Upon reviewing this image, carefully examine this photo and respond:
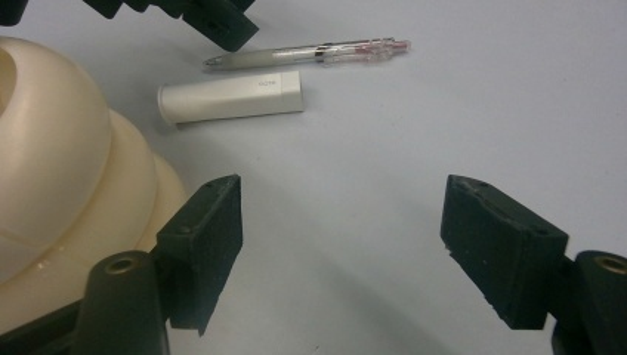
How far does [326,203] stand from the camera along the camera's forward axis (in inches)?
6.86

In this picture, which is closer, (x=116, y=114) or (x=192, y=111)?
(x=116, y=114)

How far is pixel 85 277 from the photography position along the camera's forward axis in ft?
0.36

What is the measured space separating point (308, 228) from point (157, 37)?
0.22m

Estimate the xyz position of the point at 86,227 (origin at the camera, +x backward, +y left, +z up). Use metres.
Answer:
(-0.107, 0.076, -0.017)

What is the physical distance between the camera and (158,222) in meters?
0.14

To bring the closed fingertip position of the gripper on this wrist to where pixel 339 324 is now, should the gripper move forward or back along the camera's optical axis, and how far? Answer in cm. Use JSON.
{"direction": "forward", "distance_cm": 3.1}

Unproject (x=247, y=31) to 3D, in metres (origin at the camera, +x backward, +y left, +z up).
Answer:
(-0.193, 0.039, 0.087)

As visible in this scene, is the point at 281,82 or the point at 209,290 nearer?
the point at 209,290

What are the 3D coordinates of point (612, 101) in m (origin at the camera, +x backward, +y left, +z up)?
(-0.185, -0.174, 0.044)

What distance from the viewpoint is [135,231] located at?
0.13 m

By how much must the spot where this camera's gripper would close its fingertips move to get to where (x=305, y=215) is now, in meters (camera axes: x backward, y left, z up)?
(-0.060, 0.013, -0.014)

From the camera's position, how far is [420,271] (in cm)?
15.0

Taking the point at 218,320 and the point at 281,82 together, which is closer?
the point at 218,320

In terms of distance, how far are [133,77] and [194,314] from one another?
23.6cm

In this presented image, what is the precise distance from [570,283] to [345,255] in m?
0.10

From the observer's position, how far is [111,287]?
0.188ft

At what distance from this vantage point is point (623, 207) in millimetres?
154

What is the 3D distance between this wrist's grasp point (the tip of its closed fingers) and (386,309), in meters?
0.07

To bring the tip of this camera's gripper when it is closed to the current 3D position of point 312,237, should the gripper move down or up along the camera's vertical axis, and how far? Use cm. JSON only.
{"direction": "down", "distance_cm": 2.5}

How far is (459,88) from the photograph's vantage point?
204 millimetres

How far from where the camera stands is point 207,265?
7.4 centimetres

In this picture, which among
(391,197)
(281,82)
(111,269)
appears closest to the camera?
(111,269)

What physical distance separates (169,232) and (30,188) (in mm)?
53

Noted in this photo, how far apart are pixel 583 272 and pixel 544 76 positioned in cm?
18.8

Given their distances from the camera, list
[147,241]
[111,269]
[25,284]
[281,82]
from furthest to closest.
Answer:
[281,82]
[147,241]
[25,284]
[111,269]

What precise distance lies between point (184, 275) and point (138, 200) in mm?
74
